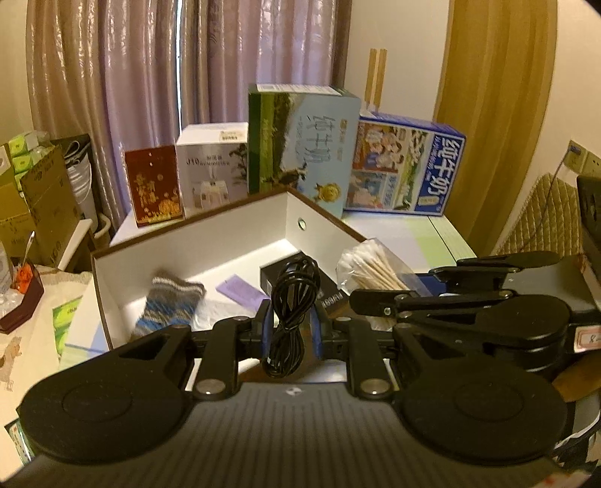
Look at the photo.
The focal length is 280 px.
Input: The purple packet at (240, 291) to the blue milk carton at (405, 165), how far, in centimeters?
Output: 44.3
Input: Depth of the purple packet at (240, 291) from the viewer, in centimeters?
Output: 41.7
Input: From this vantage point, how far off is the tall green-blue milk carton at (304, 146), in centimeters?
Output: 49.6
Input: Give me the depth of the surface at (246, 309). In centimeters, please.
Output: 38.1
Input: Of the two, the surface at (304, 206) and the striped knit sock at (171, 304), which is closest to the camera?
Output: striped knit sock at (171, 304)
Input: What's the range from the camera to the blue milk carton at (405, 165), in centimeters?
Output: 57.9
Input: Between the brown box at (210, 240) and the surface at (58, 261), how far is it, in centimeters?
Output: 93.5
